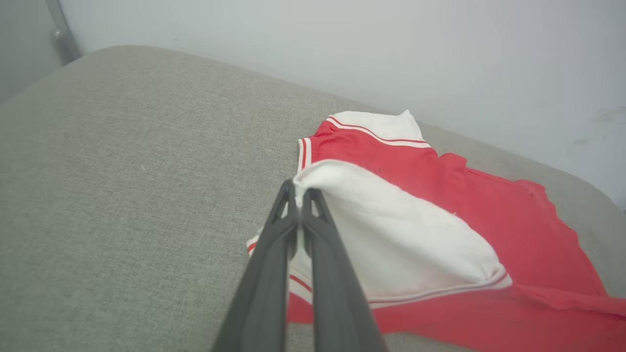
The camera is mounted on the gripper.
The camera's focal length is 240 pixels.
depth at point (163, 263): 18 centimeters
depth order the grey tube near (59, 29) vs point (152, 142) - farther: The grey tube near (59, 29)
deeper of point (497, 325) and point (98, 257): Point (497, 325)
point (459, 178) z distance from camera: 31 centimeters
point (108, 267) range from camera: 17 centimeters
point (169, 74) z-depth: 35 centimeters
